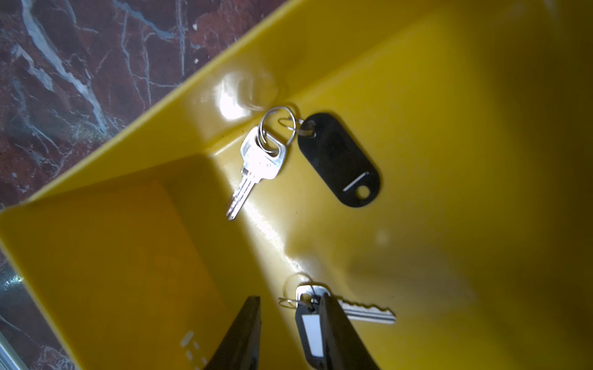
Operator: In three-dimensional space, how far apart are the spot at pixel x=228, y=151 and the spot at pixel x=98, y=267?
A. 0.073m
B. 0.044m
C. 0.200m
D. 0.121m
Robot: A
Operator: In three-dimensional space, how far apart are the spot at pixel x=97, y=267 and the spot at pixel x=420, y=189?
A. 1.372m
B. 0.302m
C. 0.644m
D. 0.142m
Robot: D
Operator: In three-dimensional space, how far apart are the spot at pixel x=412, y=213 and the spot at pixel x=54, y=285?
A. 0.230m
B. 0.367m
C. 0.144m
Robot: C
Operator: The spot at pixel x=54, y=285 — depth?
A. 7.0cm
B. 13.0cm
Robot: A
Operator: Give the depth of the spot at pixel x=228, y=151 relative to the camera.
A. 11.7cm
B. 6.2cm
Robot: A
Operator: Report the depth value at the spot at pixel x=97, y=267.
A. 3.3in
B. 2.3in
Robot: A
